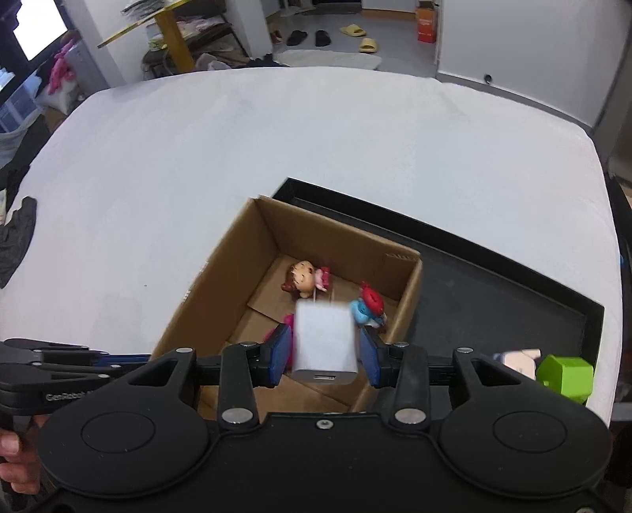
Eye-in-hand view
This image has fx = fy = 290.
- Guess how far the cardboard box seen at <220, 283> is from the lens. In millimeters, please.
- 249 mm from the camera.
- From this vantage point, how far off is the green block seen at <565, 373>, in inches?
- That's 7.3 in.
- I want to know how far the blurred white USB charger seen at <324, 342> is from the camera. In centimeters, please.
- Depth: 13.3 cm.
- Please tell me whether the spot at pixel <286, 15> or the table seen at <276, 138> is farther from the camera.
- I think the spot at pixel <286, 15>.
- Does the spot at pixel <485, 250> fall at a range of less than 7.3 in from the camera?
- no
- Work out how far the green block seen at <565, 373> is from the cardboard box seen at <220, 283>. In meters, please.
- Around 0.328 m, point to point.
